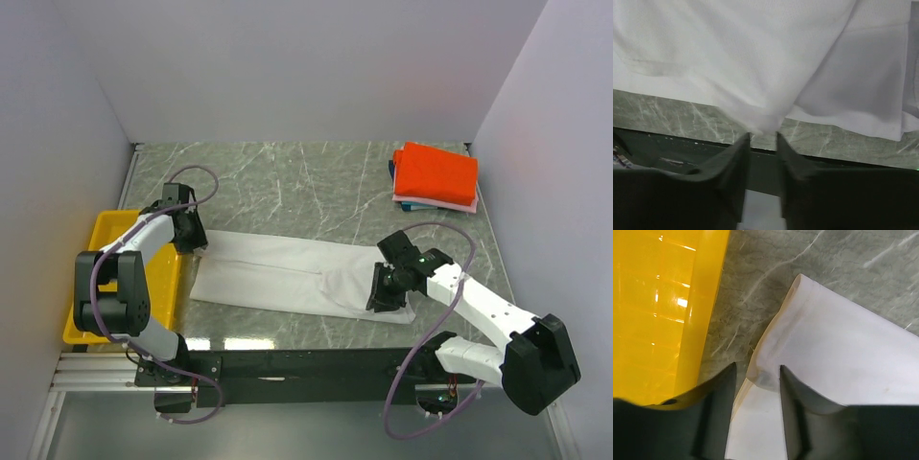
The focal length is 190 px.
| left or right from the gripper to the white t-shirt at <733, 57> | Left |
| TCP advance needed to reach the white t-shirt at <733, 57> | 6.1 cm |
